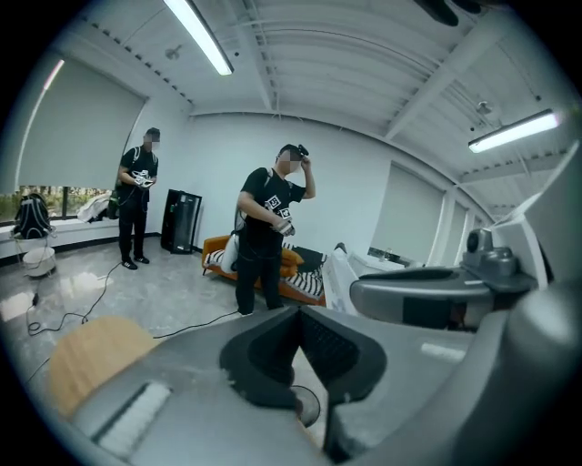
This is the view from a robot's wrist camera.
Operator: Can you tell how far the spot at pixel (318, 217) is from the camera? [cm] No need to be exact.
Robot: 203
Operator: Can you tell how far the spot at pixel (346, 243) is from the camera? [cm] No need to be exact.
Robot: 205
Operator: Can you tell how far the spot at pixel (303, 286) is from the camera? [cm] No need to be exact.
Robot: 148
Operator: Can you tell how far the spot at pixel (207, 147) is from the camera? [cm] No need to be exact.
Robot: 199
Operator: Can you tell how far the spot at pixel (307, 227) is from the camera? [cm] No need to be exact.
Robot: 207
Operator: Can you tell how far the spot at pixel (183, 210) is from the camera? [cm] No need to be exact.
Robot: 183
